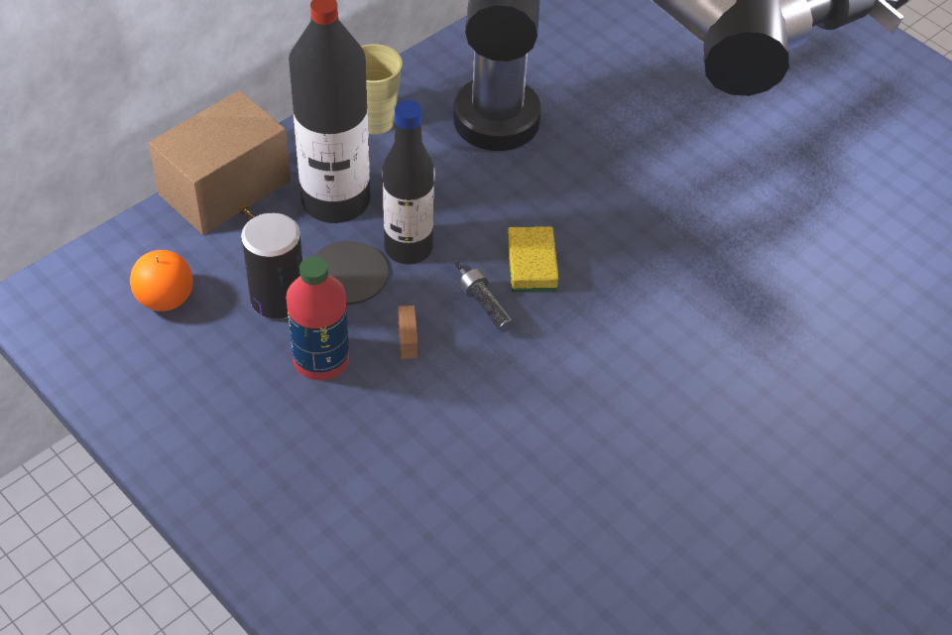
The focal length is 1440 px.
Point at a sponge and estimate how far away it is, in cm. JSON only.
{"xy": [533, 259], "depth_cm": 175.2}
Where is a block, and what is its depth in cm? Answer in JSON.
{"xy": [408, 331], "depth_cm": 166.9}
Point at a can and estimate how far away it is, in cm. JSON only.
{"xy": [271, 262], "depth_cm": 162.5}
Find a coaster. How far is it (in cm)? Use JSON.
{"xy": [356, 269], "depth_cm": 175.9}
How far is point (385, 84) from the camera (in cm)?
183.3
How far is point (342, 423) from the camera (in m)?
1.623
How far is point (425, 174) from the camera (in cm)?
166.6
